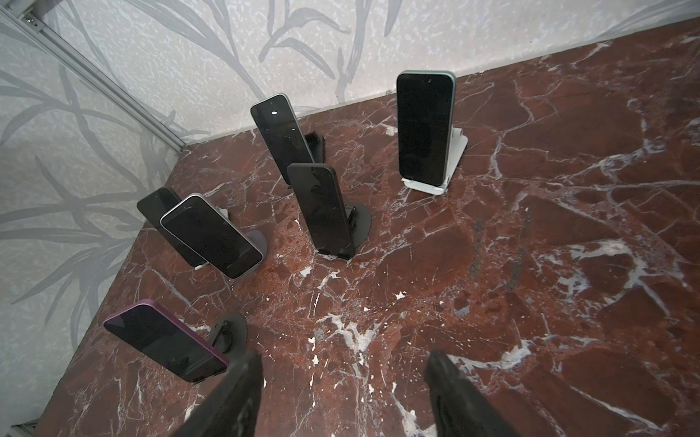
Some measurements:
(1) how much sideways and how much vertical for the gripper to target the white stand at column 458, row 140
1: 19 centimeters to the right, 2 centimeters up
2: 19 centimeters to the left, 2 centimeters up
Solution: 1: 19 centimeters to the right, 2 centimeters up
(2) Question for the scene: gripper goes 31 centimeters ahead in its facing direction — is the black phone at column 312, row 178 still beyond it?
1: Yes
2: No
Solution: 2: No
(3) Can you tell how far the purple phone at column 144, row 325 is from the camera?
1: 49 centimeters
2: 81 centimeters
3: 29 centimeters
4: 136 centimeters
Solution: 3: 29 centimeters
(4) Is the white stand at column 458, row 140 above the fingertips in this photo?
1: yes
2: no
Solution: 1: yes
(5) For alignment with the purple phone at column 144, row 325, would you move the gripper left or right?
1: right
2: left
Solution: 2: left
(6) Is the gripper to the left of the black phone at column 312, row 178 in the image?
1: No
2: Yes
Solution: 1: No
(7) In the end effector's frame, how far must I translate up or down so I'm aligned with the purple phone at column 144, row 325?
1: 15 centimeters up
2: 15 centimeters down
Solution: 2: 15 centimeters down
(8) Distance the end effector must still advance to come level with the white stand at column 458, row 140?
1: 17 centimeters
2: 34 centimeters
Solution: 2: 34 centimeters
